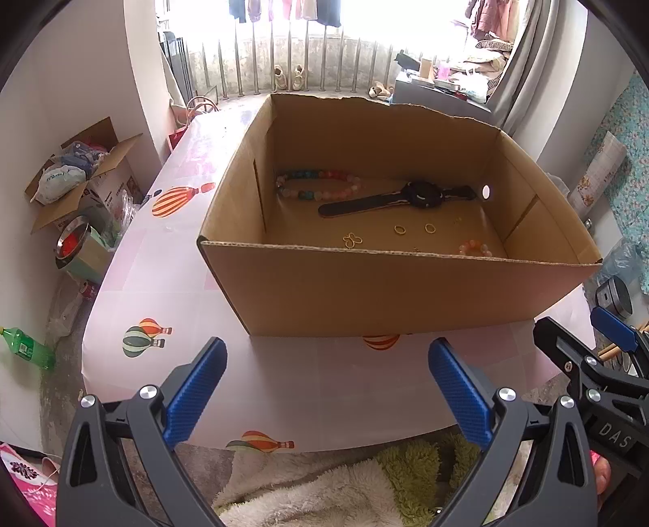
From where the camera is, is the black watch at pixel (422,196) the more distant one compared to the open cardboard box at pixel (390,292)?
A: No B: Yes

B: Yes

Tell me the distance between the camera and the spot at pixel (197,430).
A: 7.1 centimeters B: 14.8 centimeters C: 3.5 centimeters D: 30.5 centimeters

B: 14.8 centimeters

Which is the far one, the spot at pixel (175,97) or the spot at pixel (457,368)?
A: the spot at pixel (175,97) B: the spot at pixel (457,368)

A: the spot at pixel (175,97)

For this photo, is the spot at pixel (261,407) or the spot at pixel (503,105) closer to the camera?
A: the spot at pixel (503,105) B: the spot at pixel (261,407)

B: the spot at pixel (261,407)

